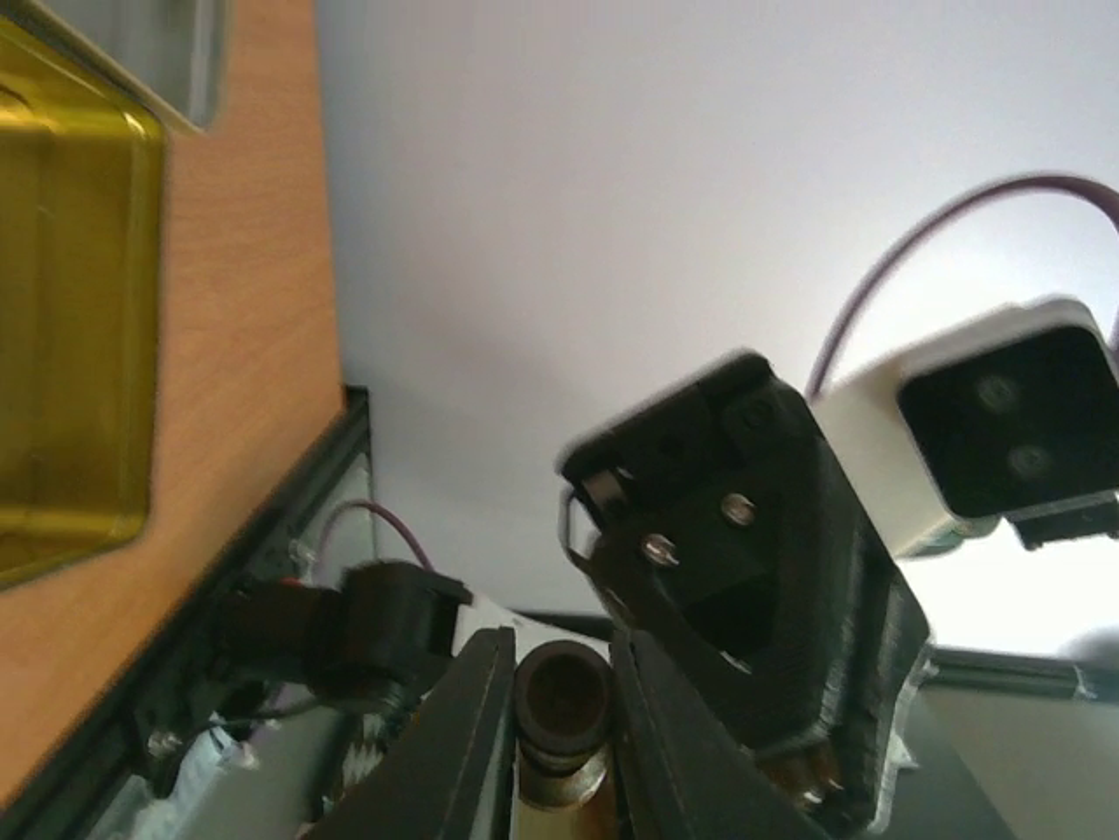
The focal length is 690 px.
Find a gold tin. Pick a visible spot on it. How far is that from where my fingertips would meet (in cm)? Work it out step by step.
Where the fingertips would meet: pixel (563, 672), depth ≈ 9.5 cm
Gold tin: pixel (79, 147), depth ≈ 26.4 cm
Forward = object depth - fingertip depth = 26.4 - 9.5 = 16.9 cm
Right of the fingertips ≈ -18.6 cm
Down from the fingertips ≈ -14.2 cm
Total distance = √(forward² + right² + down²) = √(16.9² + (-18.6)² + (-14.2)²) = 28.9 cm
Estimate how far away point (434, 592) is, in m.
0.426
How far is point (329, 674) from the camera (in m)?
0.401
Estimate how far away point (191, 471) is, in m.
0.400
